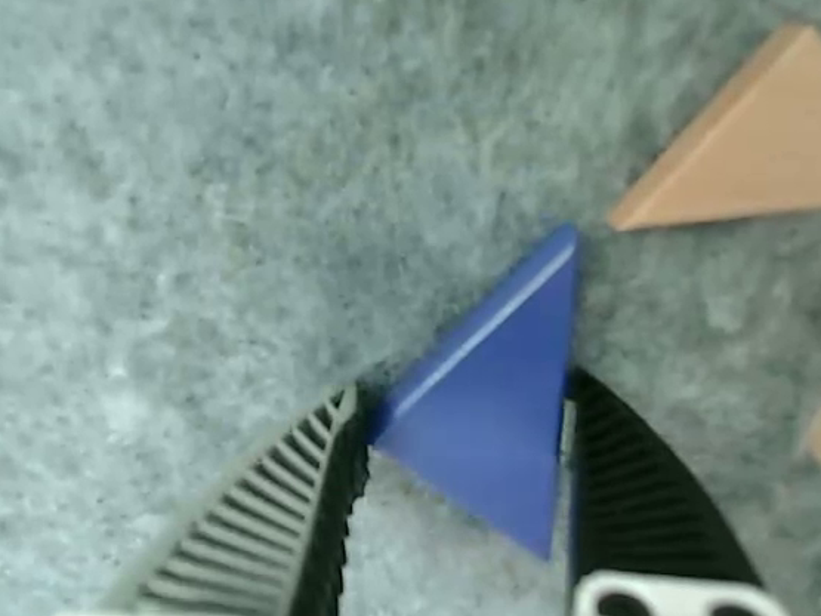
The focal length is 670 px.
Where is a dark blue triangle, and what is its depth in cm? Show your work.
Pixel: (491, 388)
Edge pixels: (399, 376), (567, 393)
Apparent size = sqrt((567 - 399)**2 + (393 - 376)**2) = 169 px
Actual size ~ 2.8 cm
Distance from the camera = focal length * actual size / apparent size = 670 * 2.8 / 169 = 11.1 cm
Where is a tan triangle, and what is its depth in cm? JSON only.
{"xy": [780, 136], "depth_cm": 9.1}
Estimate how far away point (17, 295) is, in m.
0.114
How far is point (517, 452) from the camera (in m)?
0.116
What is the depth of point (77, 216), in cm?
10.8
